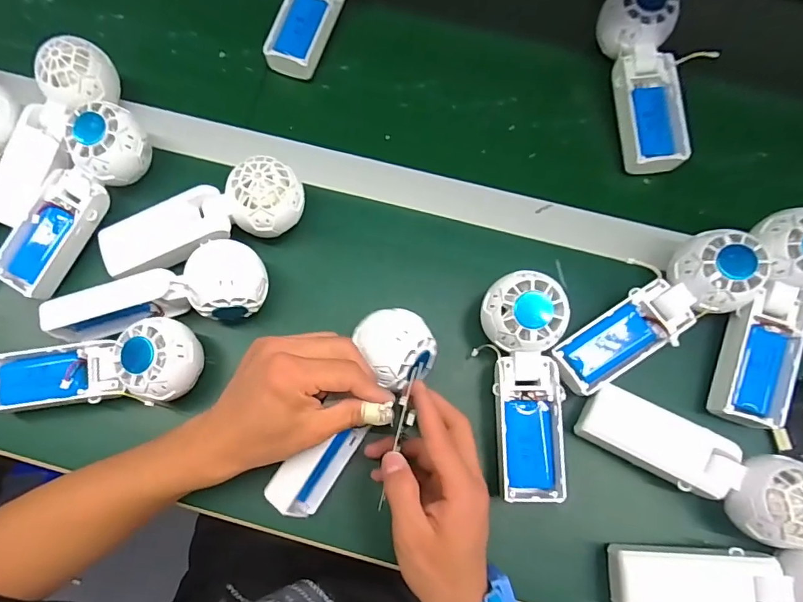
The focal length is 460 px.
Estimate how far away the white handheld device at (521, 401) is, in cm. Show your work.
Endpoints: (525, 270), (525, 503)
Actual size: about 18.2 cm
Size in pixels = 503 - 270 = 233 px
Distance from the camera = focal length * actual size / size in pixels = 460 * 18.2 / 233 = 35.9 cm
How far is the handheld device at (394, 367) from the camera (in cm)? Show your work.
Endpoints: (419, 316), (268, 503)
Actual size: about 18.3 cm
Size in pixels = sqrt((419 - 268)^2 + (503 - 316)^2) = 240 px
Distance from the camera = focal length * actual size / size in pixels = 460 * 18.3 / 240 = 35.1 cm
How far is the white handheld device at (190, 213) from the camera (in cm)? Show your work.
Endpoints: (107, 274), (299, 180)
Actual size: about 17.8 cm
Size in pixels = sqrt((299 - 107)^2 + (274 - 180)^2) = 214 px
Distance from the camera = focal length * actual size / size in pixels = 460 * 17.8 / 214 = 38.3 cm
